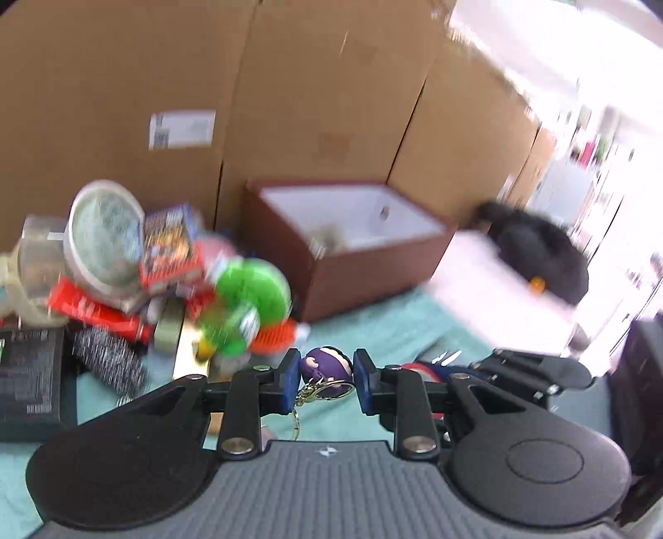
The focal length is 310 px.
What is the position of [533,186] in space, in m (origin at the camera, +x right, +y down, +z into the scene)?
(0.895, -0.414, 1.081)

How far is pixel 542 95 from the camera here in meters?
2.057

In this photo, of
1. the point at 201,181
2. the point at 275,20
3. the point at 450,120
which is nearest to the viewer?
the point at 275,20

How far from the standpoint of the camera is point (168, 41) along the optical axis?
0.224 meters

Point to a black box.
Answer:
(29, 357)

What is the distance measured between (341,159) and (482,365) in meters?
0.393

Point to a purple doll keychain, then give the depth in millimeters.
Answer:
(327, 367), 140 millimeters

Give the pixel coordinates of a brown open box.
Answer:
(348, 245)

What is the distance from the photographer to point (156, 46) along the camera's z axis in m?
0.220

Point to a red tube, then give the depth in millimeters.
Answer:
(95,311), 235 millimeters

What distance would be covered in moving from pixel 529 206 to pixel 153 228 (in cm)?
178.2

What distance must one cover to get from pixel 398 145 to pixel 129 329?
0.531 m

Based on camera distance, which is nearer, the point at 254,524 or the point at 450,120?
the point at 254,524

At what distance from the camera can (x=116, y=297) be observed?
0.821 feet

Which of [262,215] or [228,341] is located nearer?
[228,341]

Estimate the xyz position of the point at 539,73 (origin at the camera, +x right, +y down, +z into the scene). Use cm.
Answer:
(201.2, -197.5, 188.9)

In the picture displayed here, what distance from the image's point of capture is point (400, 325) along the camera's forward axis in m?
0.419

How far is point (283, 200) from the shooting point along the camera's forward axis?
18.45 inches

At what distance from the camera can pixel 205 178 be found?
37.1 centimetres

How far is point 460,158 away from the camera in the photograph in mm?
668

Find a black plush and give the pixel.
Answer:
(539,253)
